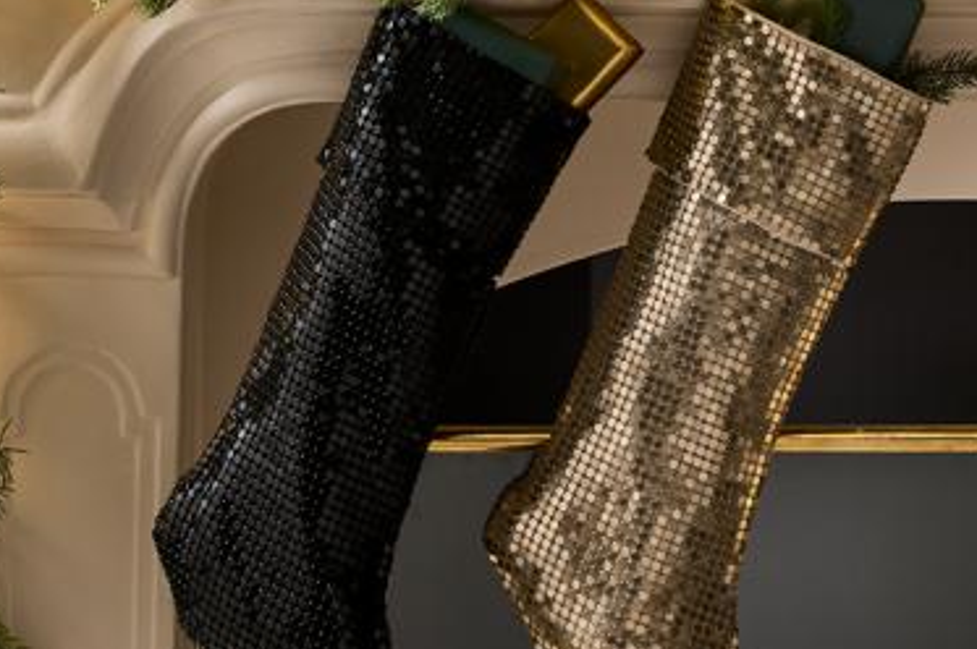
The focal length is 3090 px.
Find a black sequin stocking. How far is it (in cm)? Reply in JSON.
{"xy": [352, 433], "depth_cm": 176.1}
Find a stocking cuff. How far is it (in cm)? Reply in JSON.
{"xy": [787, 132], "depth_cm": 173.4}
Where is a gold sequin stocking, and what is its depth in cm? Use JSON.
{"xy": [692, 422], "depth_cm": 176.1}
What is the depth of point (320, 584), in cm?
177.1
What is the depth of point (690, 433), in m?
1.761
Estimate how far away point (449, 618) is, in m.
1.967
